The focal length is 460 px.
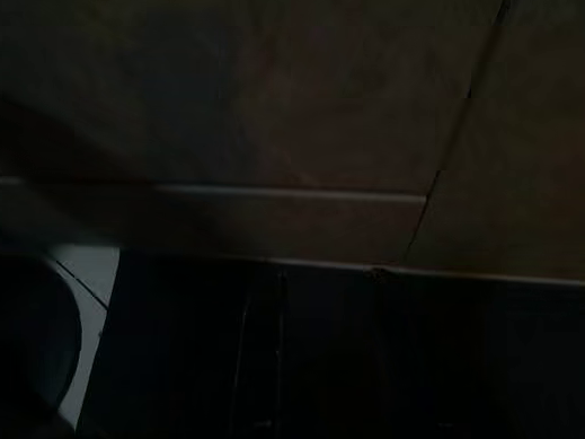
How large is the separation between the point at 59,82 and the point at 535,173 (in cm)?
31.5

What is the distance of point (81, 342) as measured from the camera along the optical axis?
2.315 ft

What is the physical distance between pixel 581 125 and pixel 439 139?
7.8cm

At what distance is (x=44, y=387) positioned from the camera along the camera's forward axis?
0.679m

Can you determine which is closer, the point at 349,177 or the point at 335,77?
the point at 335,77

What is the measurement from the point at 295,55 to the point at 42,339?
671 mm

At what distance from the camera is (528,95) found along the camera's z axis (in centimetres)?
23.8

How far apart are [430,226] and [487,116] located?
7.25 inches

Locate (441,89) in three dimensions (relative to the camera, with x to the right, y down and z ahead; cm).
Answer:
(8.0, -6.9, 24.1)

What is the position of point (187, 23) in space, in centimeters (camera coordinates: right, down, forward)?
(-5.0, -9.3, 21.5)

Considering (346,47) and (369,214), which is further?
(369,214)

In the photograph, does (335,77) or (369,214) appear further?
(369,214)

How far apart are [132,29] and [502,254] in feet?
1.424

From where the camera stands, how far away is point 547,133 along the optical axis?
26.7cm

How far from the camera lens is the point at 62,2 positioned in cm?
21.3

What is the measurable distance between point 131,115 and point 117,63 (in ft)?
0.172

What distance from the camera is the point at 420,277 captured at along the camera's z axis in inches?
23.68

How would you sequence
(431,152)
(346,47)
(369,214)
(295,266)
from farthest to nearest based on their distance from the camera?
(295,266)
(369,214)
(431,152)
(346,47)

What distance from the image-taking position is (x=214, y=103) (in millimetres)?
273

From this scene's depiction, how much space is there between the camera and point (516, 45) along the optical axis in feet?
0.681

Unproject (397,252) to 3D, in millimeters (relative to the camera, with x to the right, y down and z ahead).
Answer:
(123, 38, 528)

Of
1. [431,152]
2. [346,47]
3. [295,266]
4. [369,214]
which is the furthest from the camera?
[295,266]

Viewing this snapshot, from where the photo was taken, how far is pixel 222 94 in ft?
0.865
